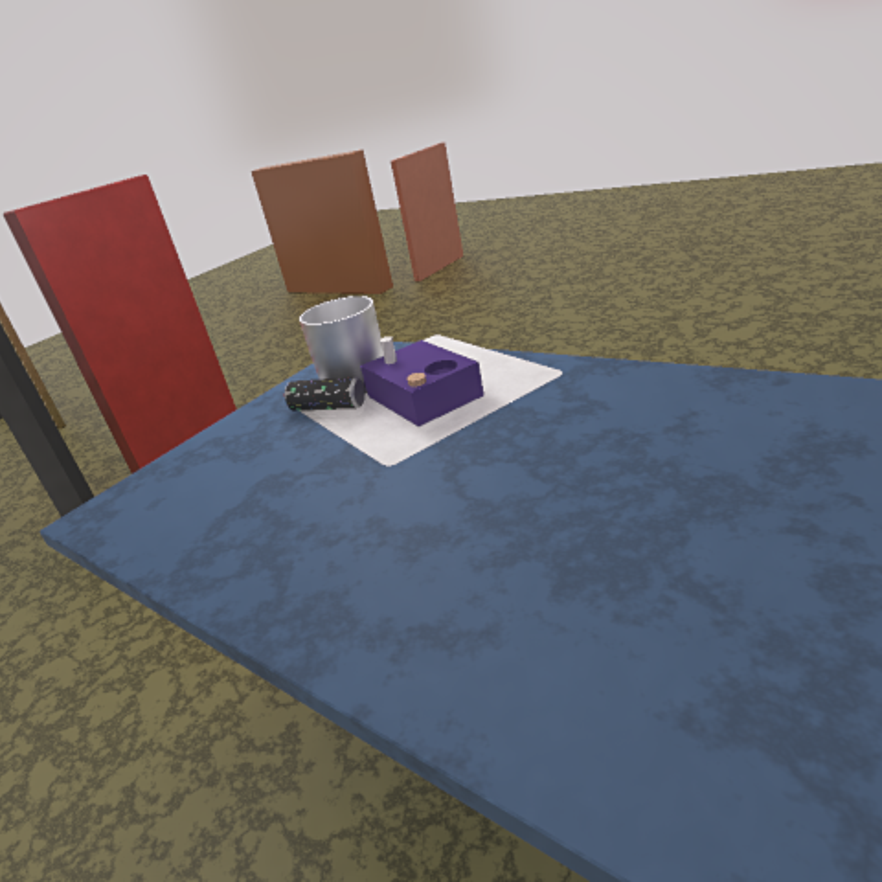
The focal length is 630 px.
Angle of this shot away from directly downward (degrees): 61 degrees
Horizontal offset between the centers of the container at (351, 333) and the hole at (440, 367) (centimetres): 22 centimetres
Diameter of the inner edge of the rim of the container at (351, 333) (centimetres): 13 centimetres
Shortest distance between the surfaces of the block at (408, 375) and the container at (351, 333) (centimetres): 1 centimetre
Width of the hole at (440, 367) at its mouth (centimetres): 5 centimetres
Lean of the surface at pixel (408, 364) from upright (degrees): 87 degrees
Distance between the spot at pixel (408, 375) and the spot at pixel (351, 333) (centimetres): 14 centimetres
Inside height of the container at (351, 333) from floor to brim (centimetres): 14 centimetres
